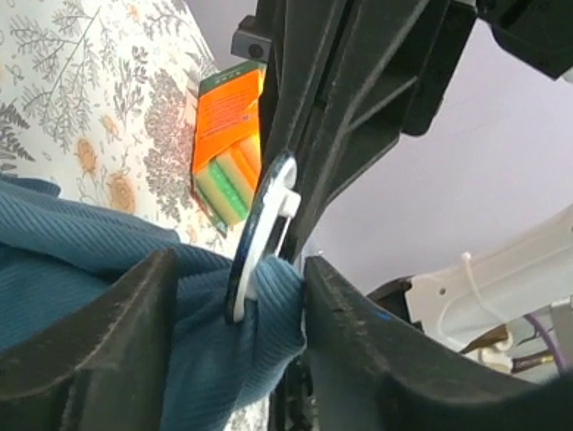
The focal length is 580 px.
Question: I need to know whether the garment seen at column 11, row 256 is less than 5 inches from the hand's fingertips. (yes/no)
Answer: yes

